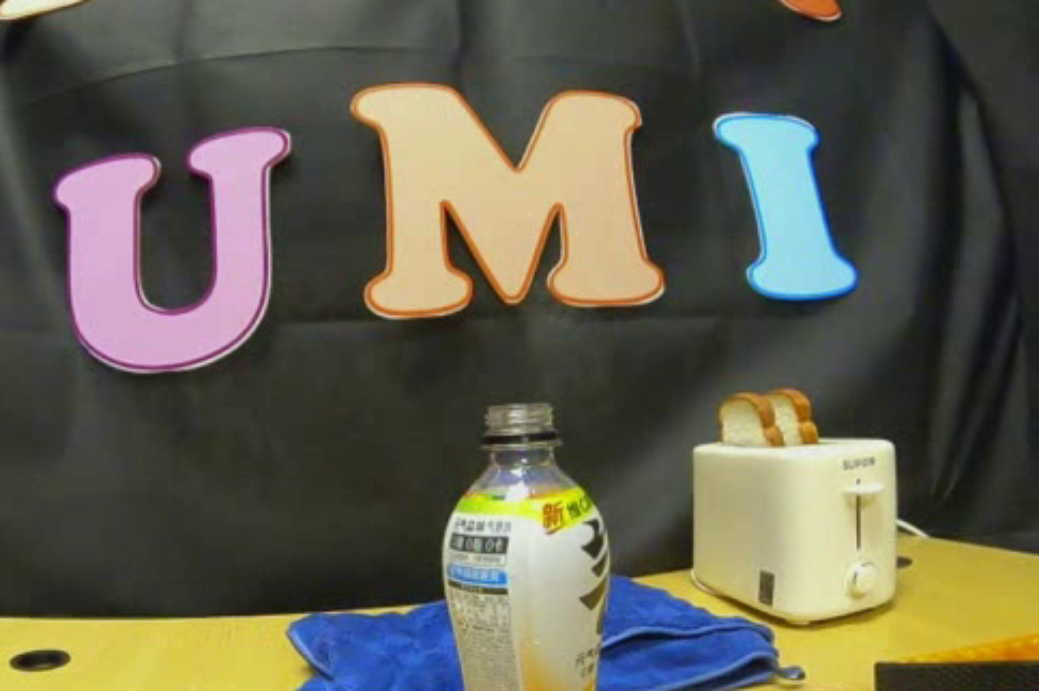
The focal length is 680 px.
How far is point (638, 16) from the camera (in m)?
0.79
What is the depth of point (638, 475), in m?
0.79
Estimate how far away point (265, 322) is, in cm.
70.9
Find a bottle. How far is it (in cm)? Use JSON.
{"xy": [522, 539], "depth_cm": 22.4}
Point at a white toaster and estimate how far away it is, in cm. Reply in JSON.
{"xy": [791, 503], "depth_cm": 52.0}
